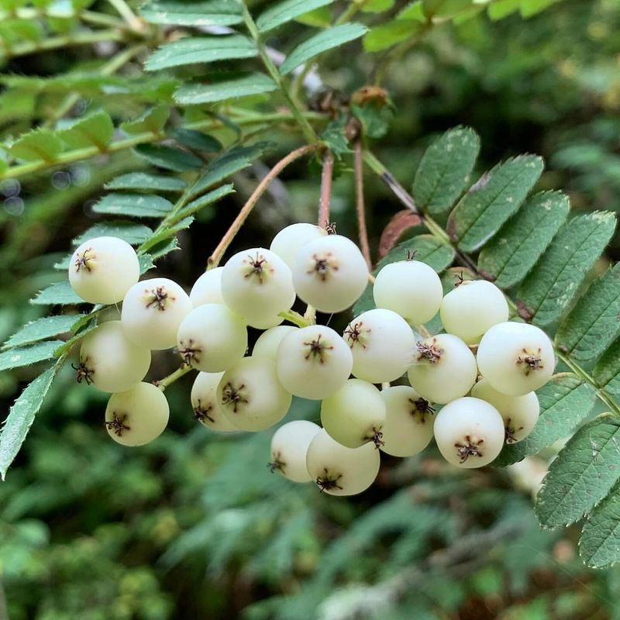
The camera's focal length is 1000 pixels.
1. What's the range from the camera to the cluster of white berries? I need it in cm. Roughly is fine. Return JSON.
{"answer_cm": 11}
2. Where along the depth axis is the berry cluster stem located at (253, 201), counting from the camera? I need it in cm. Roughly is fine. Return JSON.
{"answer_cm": 13}
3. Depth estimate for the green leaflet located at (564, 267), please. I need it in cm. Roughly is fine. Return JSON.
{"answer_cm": 13}
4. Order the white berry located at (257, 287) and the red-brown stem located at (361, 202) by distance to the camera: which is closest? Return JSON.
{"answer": "white berry"}
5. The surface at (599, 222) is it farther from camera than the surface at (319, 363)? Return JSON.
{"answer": true}
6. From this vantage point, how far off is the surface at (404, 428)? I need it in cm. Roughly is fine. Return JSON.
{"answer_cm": 12}
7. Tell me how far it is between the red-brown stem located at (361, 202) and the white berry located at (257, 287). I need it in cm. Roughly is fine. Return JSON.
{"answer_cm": 4}
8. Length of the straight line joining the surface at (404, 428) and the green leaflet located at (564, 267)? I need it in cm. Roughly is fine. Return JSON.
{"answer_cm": 3}
